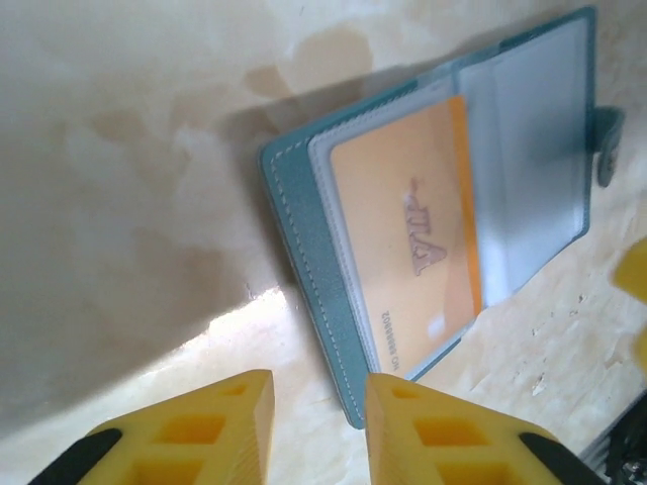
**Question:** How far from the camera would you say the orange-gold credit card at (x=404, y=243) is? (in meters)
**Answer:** 0.125

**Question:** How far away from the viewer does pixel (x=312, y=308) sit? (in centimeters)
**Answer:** 11.4

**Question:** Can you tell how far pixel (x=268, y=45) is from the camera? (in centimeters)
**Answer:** 9.8

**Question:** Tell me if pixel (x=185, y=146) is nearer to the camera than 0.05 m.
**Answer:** no

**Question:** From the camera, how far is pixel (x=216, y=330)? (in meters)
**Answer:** 0.109

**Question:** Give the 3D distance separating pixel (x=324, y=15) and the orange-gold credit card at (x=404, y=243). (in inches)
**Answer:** 2.7

